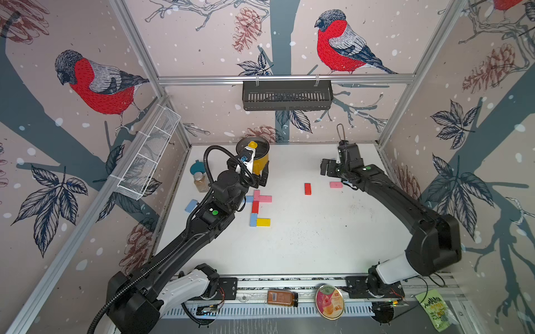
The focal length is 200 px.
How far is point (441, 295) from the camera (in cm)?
72.5
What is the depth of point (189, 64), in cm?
91.5
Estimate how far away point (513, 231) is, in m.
0.55
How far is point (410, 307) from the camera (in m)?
0.70
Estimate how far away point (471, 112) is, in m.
0.65
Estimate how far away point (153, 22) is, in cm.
78.5
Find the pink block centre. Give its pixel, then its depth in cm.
(262, 199), 98.6 cm
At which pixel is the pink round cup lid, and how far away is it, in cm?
(329, 301), 69.1 cm
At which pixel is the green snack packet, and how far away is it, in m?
(440, 314), 0.683 m
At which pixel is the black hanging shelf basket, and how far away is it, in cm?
(264, 96), 108.3 cm
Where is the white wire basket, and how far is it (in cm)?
(132, 181), 79.3 cm
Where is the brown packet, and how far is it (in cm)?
(288, 297), 69.4 cm
